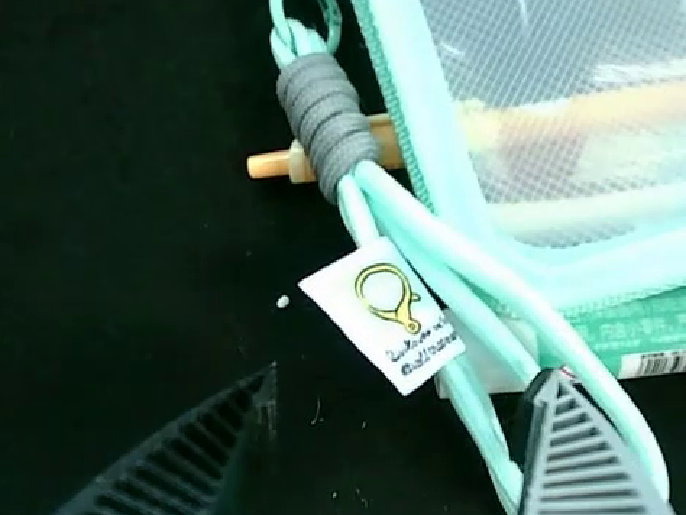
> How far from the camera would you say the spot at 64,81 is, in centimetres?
20.9
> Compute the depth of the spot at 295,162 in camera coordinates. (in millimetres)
191
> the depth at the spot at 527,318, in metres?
0.144
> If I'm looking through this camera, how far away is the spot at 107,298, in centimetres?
19.3
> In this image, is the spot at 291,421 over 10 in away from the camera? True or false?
false
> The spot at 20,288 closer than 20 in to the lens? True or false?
true
